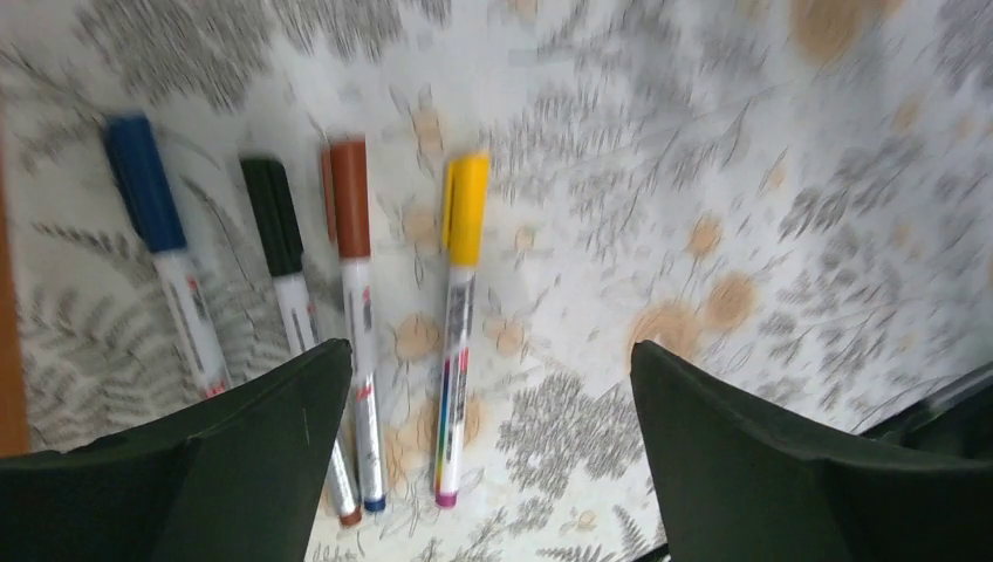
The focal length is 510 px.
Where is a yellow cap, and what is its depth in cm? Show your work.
Location: (466, 176)
Edges: (459, 264), (468, 156)
Size in the image = √((468 − 459)² + (264 − 156)²) = 108 px
True size ≈ 3.9 cm
Distance from the camera = focal length × true size / size in the image = 510 × 3.9 / 108 = 18.4 cm
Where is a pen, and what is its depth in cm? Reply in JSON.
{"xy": [129, 139], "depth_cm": 14.5}
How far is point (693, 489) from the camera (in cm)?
10.2
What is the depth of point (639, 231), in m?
0.220
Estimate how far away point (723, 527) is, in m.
0.089
